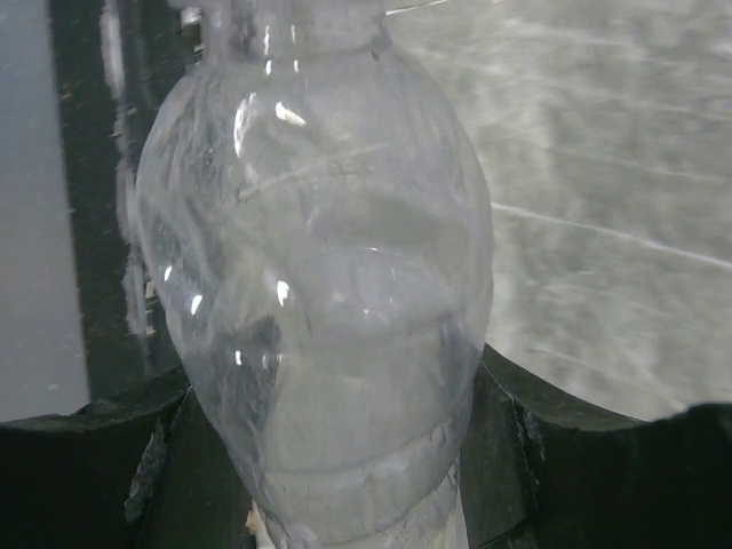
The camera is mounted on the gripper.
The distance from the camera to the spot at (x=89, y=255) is 31.7 cm.
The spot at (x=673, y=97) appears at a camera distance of 24.3 cm.
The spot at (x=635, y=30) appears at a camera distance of 24.7 cm.
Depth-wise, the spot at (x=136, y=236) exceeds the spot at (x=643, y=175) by 6.2 cm.
